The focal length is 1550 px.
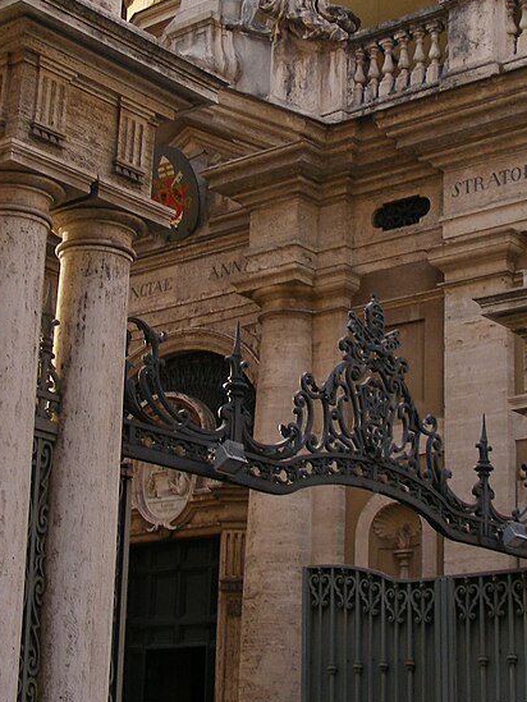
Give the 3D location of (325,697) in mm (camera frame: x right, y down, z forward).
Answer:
(420, 2333, 10542)

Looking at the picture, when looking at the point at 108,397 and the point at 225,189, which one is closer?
the point at 108,397

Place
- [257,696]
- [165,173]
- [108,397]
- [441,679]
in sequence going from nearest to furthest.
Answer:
[108,397] → [441,679] → [257,696] → [165,173]

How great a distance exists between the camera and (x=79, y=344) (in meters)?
7.58

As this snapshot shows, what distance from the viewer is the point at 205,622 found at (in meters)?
15.6

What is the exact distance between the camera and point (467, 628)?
33.5 feet

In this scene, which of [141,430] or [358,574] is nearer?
[141,430]

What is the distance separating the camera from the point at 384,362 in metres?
9.52

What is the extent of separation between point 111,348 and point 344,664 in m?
3.79

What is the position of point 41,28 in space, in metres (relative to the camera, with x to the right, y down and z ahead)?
(-1.06, -1.54, 7.37)

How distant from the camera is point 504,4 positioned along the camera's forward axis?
14601mm

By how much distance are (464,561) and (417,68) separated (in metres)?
4.95

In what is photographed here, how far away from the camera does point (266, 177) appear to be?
15422mm

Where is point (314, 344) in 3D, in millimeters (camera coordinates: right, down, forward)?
(497, -64, 15230)

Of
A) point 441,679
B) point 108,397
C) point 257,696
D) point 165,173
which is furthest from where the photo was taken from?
point 165,173

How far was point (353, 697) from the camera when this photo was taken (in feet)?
34.2

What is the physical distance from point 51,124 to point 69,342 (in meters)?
1.06

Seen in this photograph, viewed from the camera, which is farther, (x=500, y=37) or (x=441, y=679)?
(x=500, y=37)

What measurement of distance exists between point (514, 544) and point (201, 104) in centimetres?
351

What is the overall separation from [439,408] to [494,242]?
1.59 m

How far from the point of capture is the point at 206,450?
8208mm

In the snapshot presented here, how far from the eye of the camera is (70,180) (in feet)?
24.6

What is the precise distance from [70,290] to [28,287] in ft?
1.37
